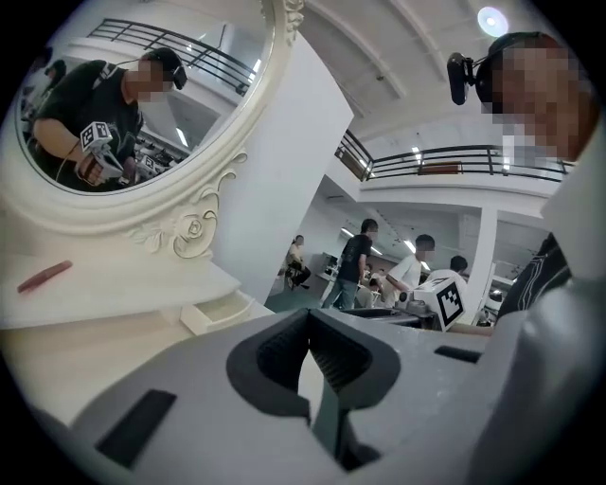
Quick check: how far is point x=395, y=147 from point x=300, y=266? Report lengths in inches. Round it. About 165 in.
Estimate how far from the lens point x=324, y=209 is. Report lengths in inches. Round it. About 153 in.
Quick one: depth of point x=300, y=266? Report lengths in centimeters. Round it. About 303 cm.
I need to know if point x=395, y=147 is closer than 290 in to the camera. Yep.
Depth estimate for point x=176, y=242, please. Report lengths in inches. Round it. About 10 in.
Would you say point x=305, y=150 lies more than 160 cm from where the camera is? Nope.
